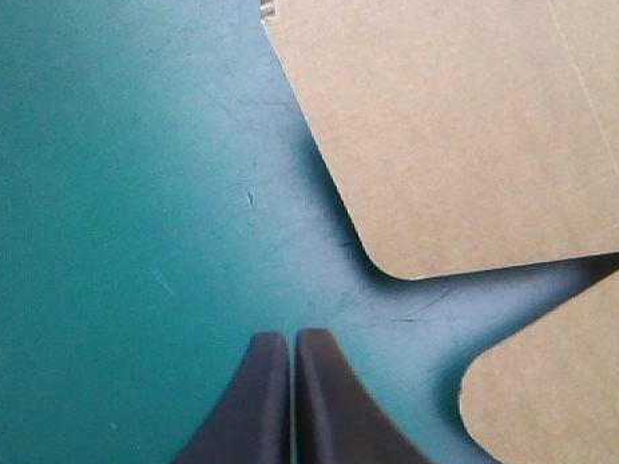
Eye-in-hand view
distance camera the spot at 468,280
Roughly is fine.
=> ~286 millimetres
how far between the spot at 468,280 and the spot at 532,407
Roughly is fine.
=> ~55 millimetres
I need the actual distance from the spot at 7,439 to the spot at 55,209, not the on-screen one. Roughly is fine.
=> ~101 millimetres
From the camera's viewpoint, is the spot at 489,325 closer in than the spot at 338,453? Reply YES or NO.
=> NO
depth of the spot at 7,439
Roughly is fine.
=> ~284 millimetres
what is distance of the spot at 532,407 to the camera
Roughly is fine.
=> ~266 millimetres
